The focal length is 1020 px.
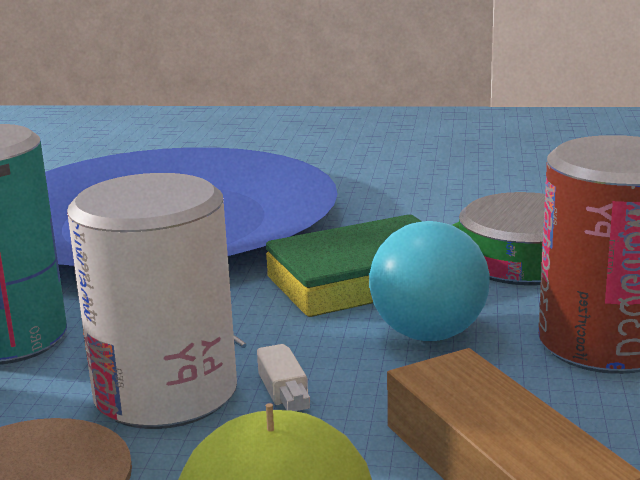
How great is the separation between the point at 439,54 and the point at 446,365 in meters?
2.574

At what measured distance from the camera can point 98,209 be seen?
469mm

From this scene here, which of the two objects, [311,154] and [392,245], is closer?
[392,245]

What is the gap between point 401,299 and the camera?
541mm

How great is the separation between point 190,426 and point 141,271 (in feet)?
0.286

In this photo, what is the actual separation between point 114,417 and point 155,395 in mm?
28

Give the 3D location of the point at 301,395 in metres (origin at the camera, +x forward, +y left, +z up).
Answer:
(0.498, 0.009, -0.076)

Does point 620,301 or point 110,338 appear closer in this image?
point 110,338

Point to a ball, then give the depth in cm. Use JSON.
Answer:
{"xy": [429, 281], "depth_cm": 53.5}

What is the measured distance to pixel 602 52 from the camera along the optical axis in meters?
1.878

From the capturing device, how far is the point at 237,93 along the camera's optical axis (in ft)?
10.392

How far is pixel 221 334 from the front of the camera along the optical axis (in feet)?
1.629

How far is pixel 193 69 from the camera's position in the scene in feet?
10.412

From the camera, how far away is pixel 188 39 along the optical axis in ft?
10.304

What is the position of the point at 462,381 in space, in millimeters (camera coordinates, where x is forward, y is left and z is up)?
(468, -66, -65)

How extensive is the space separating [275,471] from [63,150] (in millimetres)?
665

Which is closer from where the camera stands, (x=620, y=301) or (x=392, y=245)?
(x=620, y=301)

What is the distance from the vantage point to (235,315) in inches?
24.09
